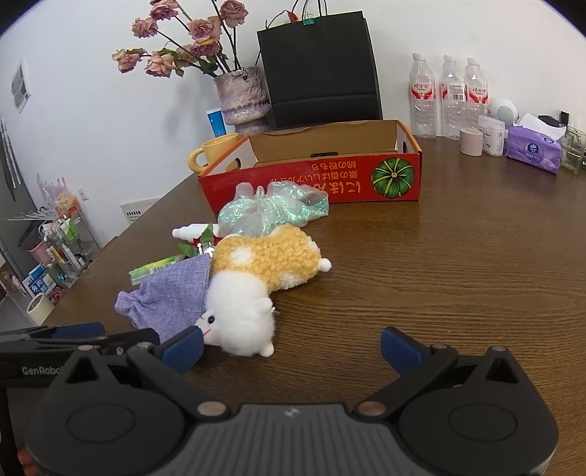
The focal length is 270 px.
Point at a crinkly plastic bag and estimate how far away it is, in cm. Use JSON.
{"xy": [271, 212], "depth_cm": 31.2}
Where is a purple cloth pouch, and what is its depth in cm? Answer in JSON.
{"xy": [167, 297], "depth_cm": 24.8}
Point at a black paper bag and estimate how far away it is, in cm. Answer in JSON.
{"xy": [319, 70], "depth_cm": 48.6}
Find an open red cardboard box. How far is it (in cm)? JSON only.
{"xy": [330, 176], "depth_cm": 35.1}
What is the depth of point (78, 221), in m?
1.374
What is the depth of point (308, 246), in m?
0.244
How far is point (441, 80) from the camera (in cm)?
47.5
